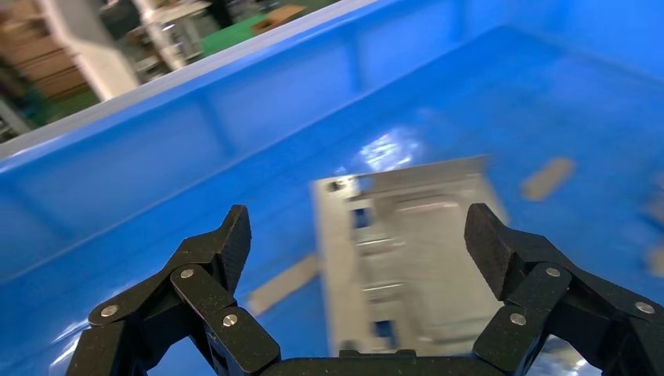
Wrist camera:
- How far is the surface at 629,308 from me, looking through this camera? (in cm) Return JSON.
- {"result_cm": 9.1}
- What's the camera's distance to the surface at 465,124? (in cm) Return JSON.
- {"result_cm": 28.5}
- From where this photo was taken, how far away is the surface at 514,67? (in cm) Return JSON.
- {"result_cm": 31.9}
- distance the surface at 514,67 and the surface at 549,174
(in cm) Return JSON.
- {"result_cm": 12.9}
- Measure how far the surface at 629,308 and the surface at 536,200 are from each other. (in cm) Return JSON.
- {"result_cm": 15.6}
- Find the distance between the surface at 540,110 and the camera. (in cm) Return JSON.
- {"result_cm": 28.4}
